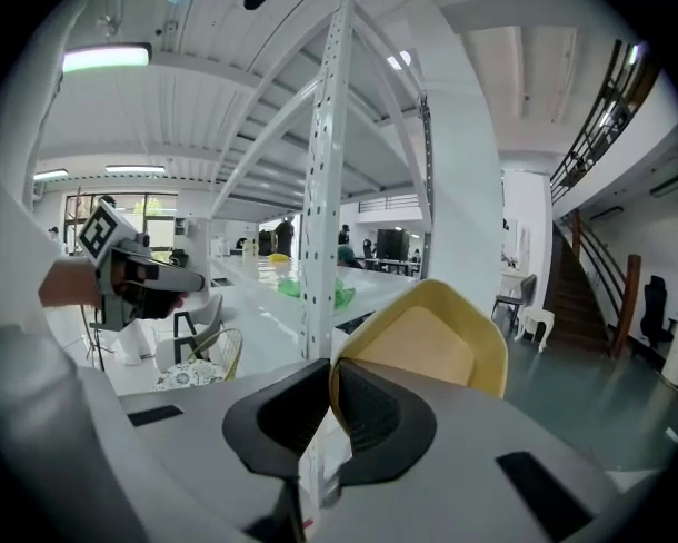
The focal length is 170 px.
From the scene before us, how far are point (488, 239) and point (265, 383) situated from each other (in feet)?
1.971

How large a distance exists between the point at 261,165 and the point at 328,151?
19.50 inches

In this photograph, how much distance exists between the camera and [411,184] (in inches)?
25.73

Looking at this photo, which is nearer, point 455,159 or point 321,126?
point 321,126

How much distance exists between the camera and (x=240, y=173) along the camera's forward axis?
547 millimetres

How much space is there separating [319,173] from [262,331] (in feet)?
3.321

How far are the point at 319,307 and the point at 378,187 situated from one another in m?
0.734

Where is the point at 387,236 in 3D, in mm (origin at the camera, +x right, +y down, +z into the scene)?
(735, -535, 2475)

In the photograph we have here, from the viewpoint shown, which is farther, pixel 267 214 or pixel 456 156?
pixel 267 214

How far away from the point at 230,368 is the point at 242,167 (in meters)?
0.738

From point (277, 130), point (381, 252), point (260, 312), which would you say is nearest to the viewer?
point (277, 130)

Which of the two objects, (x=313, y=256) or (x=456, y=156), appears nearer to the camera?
(x=313, y=256)

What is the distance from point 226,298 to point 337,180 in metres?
1.598

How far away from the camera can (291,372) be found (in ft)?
0.279

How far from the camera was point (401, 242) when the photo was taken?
2368mm

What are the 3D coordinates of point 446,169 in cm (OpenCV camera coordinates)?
(35.6, -34.0, 45.4)

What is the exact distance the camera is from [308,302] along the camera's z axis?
242mm

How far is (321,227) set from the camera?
0.214 meters

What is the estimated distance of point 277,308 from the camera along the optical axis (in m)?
0.316

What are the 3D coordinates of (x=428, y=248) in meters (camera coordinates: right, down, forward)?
(0.362, -0.093, 0.631)

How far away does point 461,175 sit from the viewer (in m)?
0.423

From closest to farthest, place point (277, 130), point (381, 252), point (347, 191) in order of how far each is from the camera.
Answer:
point (277, 130) < point (347, 191) < point (381, 252)

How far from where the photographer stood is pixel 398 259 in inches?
94.64
